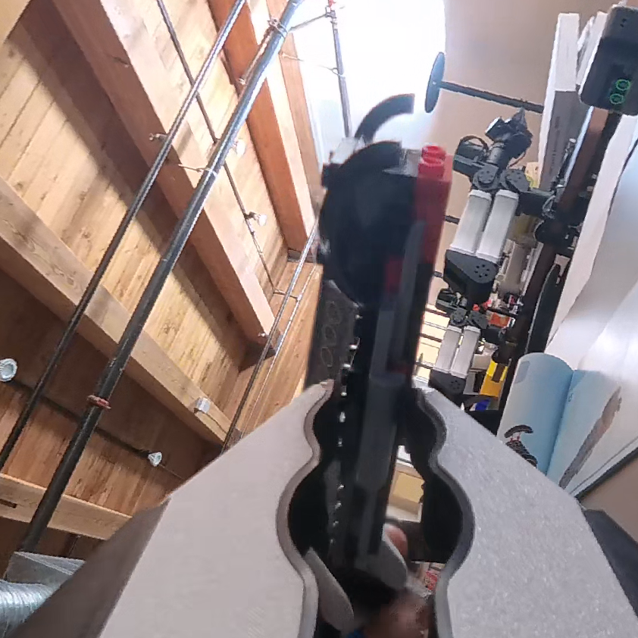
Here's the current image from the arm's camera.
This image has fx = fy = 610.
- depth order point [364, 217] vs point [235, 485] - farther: point [364, 217]
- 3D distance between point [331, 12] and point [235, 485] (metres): 5.21
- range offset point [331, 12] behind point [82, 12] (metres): 1.35
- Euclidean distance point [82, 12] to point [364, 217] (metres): 3.85
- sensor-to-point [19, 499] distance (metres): 3.56
